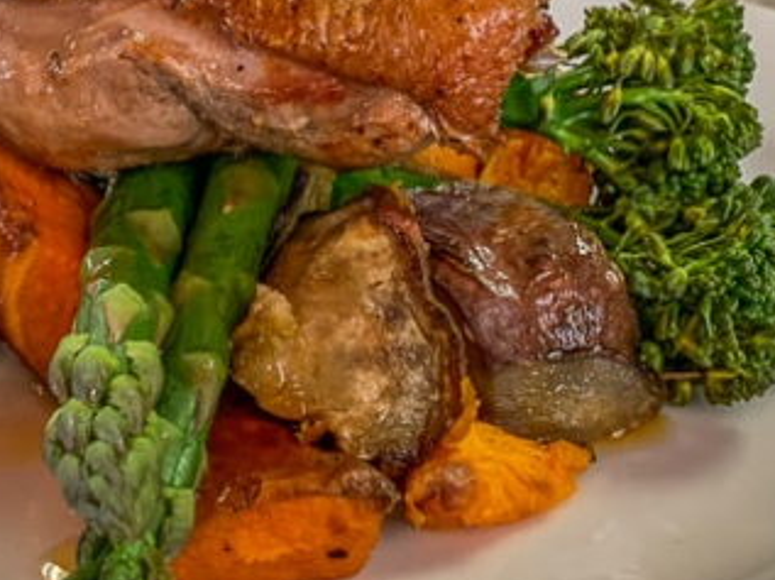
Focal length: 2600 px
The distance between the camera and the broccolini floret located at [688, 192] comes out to twenty-one inches.
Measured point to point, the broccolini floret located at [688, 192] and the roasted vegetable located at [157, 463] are six inches apart.
